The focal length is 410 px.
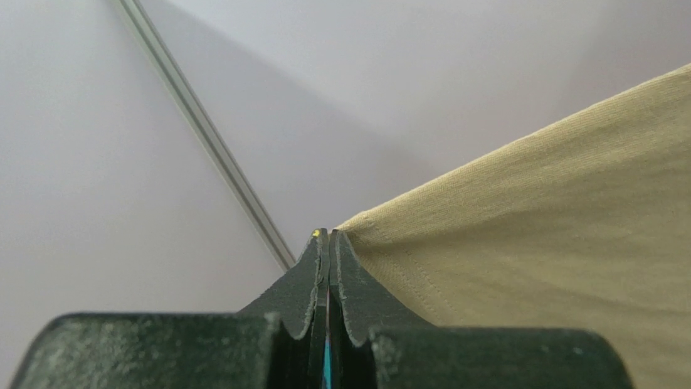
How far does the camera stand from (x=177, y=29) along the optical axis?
0.708 metres

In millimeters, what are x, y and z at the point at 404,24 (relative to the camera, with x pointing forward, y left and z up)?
(711, -102, 298)

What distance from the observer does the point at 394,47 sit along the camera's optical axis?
0.726 metres

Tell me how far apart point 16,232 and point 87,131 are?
0.550 feet

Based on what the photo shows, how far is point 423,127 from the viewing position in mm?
786

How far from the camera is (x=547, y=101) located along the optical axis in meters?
0.770

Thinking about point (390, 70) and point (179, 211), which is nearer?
point (179, 211)

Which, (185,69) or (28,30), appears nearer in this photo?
(28,30)

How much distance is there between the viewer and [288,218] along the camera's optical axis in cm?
86.8

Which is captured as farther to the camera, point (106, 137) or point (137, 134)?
point (137, 134)

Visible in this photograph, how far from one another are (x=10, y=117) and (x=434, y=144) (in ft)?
2.201

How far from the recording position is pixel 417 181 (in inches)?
32.80

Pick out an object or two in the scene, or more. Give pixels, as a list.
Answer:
- tan t-shirt (565, 232)

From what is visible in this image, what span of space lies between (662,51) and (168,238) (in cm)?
92.3

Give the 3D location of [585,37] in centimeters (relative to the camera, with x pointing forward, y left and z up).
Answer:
(72.7, -42.6, 27.8)

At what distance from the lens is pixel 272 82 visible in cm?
74.7

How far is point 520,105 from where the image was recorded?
0.771 metres

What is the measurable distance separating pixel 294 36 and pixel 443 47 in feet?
0.871
